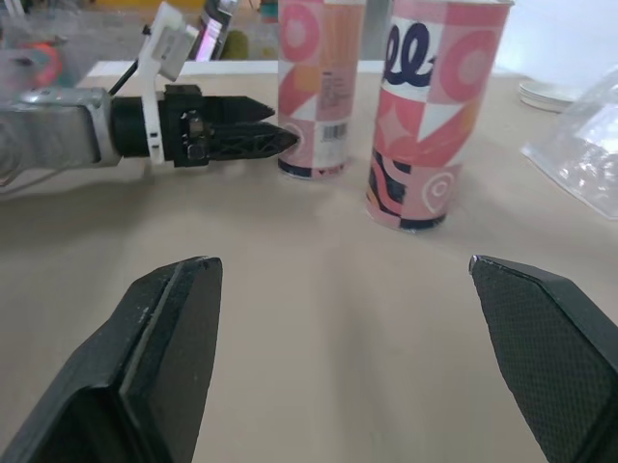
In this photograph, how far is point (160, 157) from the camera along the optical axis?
0.957 feet

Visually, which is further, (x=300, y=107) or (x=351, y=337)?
(x=300, y=107)

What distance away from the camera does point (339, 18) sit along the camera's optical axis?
0.266m

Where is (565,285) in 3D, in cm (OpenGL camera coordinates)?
(5.0, -1.0, -7.2)

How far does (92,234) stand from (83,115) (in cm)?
8.9

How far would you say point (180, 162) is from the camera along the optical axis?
0.985 feet

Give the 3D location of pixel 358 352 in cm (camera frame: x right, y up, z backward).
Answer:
(2.4, -5.9, -18.2)

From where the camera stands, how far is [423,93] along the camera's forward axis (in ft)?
0.721

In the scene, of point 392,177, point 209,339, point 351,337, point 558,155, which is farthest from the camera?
point 558,155

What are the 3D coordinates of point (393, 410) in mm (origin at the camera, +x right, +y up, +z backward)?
(35, -76, -158)

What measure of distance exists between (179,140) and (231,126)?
0.041 metres

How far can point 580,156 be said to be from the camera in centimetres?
33.7

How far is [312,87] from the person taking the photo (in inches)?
11.39

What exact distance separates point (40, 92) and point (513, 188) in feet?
1.271

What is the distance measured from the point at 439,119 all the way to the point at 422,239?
0.082 metres

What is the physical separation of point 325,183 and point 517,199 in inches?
6.42

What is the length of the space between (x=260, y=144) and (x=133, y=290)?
24.7 centimetres

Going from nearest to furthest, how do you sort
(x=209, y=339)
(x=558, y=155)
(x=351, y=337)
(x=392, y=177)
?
(x=209, y=339)
(x=351, y=337)
(x=392, y=177)
(x=558, y=155)

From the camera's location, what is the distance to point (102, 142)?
11.11 inches

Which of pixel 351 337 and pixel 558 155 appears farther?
pixel 558 155

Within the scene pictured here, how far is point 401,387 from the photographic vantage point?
16.7cm

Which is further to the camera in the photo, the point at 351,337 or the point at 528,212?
the point at 528,212

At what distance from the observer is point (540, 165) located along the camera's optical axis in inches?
14.58
